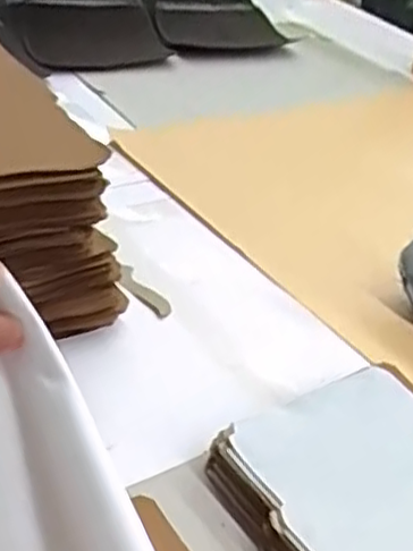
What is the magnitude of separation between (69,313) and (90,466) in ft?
1.095

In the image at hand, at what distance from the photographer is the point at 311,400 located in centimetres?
55.6

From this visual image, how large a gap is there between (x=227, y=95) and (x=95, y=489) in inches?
36.74

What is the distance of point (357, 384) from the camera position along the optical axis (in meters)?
0.569

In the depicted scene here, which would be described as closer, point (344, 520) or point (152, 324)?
point (344, 520)

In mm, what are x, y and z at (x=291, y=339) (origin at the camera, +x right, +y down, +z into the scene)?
(74, 57, 664)

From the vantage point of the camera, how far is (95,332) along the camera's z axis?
618 millimetres

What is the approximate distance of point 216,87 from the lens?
1134 mm

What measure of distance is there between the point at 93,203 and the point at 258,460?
218mm

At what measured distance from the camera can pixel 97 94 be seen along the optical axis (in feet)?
3.383

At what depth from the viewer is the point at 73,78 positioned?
102.2cm

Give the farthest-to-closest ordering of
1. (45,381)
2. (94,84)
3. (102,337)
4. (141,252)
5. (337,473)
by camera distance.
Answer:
(94,84) > (141,252) > (102,337) > (337,473) > (45,381)

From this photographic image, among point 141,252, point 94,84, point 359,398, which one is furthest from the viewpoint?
point 94,84

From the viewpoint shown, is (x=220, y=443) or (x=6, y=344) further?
(x=220, y=443)

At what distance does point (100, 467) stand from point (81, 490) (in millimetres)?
10

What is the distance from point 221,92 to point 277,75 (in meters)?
0.105

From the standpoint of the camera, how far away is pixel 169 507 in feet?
1.570

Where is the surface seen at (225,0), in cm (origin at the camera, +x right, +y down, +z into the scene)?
(2.9, -46.8, 134.3)

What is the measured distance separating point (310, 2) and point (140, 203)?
981 mm

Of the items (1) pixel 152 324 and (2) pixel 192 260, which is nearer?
(1) pixel 152 324

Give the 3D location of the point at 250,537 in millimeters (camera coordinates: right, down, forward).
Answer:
(29, 170, 475)

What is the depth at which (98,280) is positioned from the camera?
58.5cm

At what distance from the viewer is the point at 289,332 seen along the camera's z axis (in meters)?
0.671
